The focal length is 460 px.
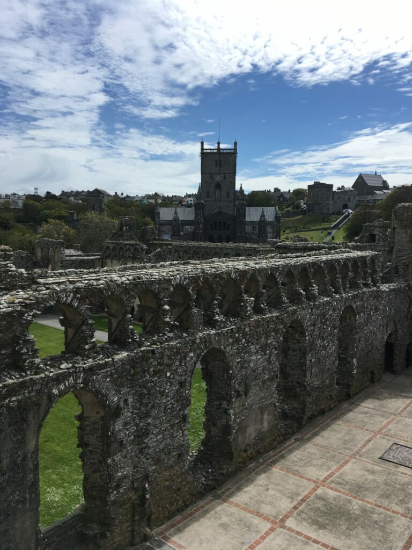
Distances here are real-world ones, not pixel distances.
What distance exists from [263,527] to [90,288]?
6.95 metres

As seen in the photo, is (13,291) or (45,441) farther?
(45,441)

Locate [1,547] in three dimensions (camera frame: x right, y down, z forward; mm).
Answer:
(-3506, 4676, 7855)

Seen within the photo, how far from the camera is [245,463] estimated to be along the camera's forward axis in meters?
13.5

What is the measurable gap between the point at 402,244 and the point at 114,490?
64.2 feet

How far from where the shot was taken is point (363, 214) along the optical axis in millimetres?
61688

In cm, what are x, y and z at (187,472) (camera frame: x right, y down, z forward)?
(-46, 495, 1148)

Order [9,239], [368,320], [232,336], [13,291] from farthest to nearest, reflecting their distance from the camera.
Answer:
[9,239] > [368,320] > [232,336] > [13,291]

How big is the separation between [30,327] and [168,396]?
72.0 ft

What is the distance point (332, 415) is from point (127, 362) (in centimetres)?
1043

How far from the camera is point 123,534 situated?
995cm

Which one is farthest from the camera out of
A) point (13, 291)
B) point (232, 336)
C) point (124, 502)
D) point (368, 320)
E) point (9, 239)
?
point (9, 239)

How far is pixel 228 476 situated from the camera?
12.8 metres

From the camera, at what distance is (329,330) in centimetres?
1708

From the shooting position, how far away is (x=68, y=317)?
934cm

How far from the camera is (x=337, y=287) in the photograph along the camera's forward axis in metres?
17.9

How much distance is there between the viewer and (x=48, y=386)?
8305 mm

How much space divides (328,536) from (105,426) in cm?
580

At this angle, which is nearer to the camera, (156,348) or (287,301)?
(156,348)

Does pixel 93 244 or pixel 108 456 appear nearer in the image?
pixel 108 456

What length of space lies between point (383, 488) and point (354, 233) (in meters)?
53.7

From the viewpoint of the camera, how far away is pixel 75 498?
12.0 meters

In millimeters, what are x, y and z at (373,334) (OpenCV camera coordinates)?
(7478, 2677, 20469)
